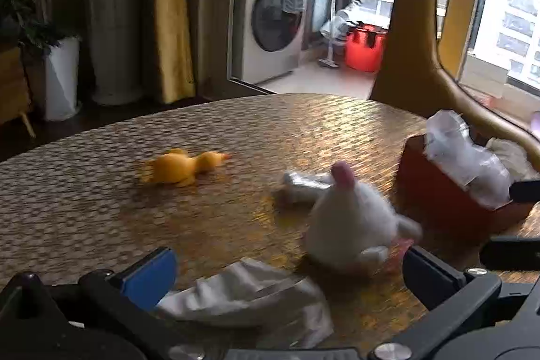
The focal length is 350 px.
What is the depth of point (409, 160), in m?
0.490
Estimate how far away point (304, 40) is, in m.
2.456
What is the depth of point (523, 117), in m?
2.161
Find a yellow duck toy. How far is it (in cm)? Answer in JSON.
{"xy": [176, 167], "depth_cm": 44.8}
